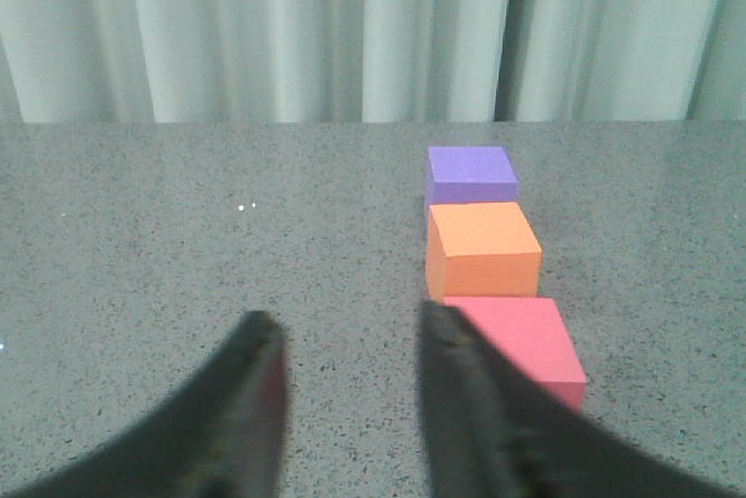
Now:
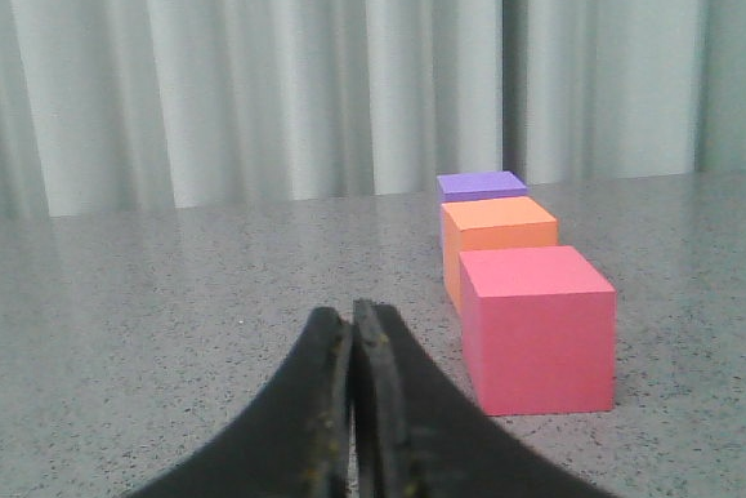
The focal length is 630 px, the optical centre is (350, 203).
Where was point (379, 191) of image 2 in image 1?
[366, 117]
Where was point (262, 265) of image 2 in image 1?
[246, 226]
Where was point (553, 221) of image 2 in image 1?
[538, 250]
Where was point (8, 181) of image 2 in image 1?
out of view
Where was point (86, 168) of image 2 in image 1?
[59, 74]
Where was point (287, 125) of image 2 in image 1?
[274, 45]
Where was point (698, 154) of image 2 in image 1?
[694, 99]
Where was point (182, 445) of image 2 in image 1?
hidden
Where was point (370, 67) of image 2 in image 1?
out of view
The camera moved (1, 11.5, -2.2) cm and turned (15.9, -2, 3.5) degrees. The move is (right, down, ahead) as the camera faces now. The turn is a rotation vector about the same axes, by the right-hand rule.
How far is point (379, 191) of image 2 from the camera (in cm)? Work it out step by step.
Match in image 1: (366, 117)
Lens distortion: small
With the camera's turn undone = (366, 117) rotated by (-15.9, 2, -3.5) degrees = (388, 291)
Parallax in y = 291 - 191 = 100 px
Pixels from centre = 291 - 203 = 88 px
Depth = (focal length · move down - pixels from centre · move ahead) / parallax = (630 · 11.5 - 88 · (-2.2)) / 100 = (7245 - (-193.6)) / 100 = 7438.6 / 100 = 74.4 cm
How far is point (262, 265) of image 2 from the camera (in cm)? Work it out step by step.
Match in image 1: (246, 226)
Lens distortion: small
With the camera's turn undone = (246, 226) rotated by (-15.9, 2, -3.5) degrees = (271, 413)
Parallax in y = 413 - 265 = 148 px
Pixels from centre = 413 - 203 = 210 px
Depth = (focal length · move down - pixels from centre · move ahead) / parallax = (630 · 11.5 - 210 · (-2.2)) / 148 = (7245 - (-462)) / 148 = 7707 / 148 = 52.1 cm
